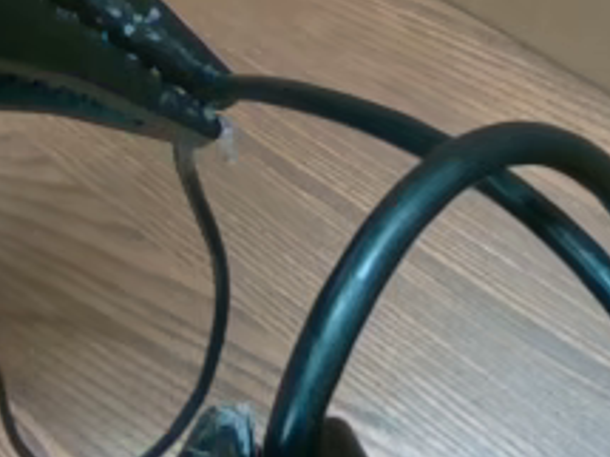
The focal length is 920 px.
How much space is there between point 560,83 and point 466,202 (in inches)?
4.29

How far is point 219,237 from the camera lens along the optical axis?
56.3 centimetres

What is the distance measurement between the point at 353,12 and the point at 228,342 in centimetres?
24.4

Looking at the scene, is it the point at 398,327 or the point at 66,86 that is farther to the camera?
the point at 398,327

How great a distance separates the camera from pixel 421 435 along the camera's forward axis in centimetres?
51.5

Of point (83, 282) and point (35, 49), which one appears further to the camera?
point (83, 282)

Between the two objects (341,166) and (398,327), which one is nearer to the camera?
(398,327)

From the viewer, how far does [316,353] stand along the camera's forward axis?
0.305 feet

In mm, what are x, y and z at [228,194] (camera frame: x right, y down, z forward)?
(-48, -22, 577)

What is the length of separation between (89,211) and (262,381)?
0.502 feet

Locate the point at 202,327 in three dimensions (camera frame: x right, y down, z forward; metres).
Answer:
(-0.059, 0.056, 0.543)

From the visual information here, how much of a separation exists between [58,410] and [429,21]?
344 millimetres

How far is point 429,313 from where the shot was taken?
0.54 meters

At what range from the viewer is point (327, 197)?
1.882 ft

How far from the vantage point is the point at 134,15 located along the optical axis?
6.58 inches

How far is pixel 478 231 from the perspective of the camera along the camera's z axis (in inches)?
22.13

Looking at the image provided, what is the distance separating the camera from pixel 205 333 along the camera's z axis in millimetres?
542

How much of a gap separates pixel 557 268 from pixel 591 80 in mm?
135

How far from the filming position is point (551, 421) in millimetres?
517

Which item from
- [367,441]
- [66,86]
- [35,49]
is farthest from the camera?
[367,441]

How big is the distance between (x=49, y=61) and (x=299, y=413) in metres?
0.10

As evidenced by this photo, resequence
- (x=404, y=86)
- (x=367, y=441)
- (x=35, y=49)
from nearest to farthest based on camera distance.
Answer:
(x=35, y=49)
(x=367, y=441)
(x=404, y=86)

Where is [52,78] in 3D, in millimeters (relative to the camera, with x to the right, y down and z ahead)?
(-45, -27, 162)
